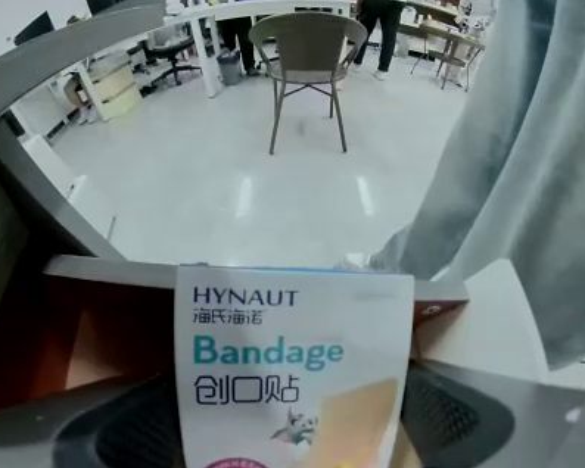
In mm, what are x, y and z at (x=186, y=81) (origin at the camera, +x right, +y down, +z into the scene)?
(-1280, -1900, 2339)

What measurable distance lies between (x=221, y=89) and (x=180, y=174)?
138.8 centimetres

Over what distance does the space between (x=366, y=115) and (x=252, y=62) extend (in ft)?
5.19

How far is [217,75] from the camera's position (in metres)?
1.95

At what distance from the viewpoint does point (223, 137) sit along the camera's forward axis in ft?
4.72

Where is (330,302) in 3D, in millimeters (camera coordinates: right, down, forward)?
(11, 20, 63)

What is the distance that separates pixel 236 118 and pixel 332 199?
1.09 m

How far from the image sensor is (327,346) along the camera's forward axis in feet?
0.20

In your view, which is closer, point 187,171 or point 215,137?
point 187,171

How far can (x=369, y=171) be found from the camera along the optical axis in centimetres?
118.3

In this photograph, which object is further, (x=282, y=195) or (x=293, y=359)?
(x=282, y=195)

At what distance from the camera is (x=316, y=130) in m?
1.44

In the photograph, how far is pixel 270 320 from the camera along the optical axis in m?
0.06

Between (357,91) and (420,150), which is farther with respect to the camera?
(357,91)

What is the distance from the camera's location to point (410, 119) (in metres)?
1.58

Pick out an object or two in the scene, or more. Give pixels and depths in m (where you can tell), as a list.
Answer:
- open drawer (103, 324)
- bandage packet (288, 353): 0.058 m

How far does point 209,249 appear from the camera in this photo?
3.017ft

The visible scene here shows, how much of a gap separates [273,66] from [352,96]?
102.6 centimetres
